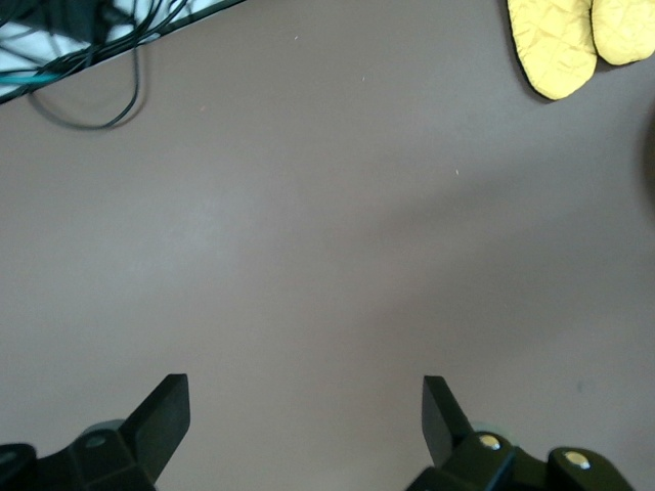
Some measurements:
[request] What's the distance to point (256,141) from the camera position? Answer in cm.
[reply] 53.7 cm
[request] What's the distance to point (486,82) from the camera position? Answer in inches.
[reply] 21.0 in
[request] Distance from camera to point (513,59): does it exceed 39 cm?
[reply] yes
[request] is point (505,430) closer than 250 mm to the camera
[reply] no
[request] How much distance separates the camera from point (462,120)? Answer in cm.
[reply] 53.9 cm
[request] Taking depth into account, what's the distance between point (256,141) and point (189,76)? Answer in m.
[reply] 0.121 m
